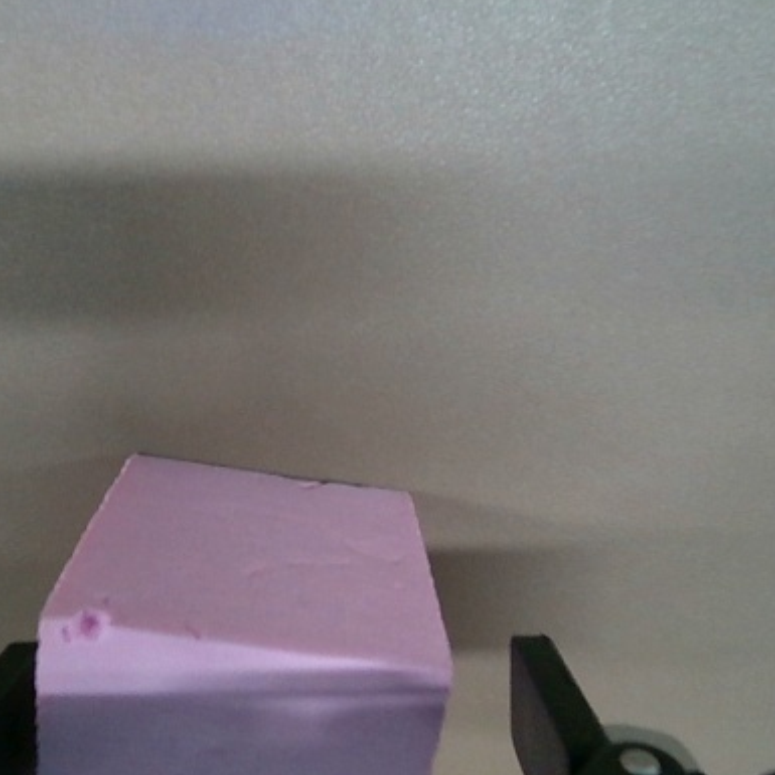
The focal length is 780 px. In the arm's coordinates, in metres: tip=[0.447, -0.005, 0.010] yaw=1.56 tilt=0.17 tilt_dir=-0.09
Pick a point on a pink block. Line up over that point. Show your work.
Pink block: pixel (242, 675)
Going straight down, the gripper lands at: (283, 649)
Error right in the picture ≈ -0.002 m
Error up in the picture ≈ 0.029 m (measured in the arm's xy plane; from this camera angle, the point appears below the landing spot)
Picture right, in the arm's axes = (cos(yaw), sin(yaw)) = (cos(1.56), sin(1.56)) = (0.011, 1.000)
Picture up, in the arm's axes = (-sin(yaw), cos(yaw)) = (-1.000, 0.011)
Move = error right × picture right + error up × picture up = -0.002 × (0.011, 1.000) + 0.029 × (-1.000, 0.011) = (-0.029, -0.002) m
Goal = tip + move = (0.447, -0.005) + (-0.029, -0.002) = (0.418, -0.007) m
Length of the move = √((-0.029)² + (-0.002)²) = 0.029 m
Lined up already (within 0.02 m)? 0.029 ≥ 0.02, so no
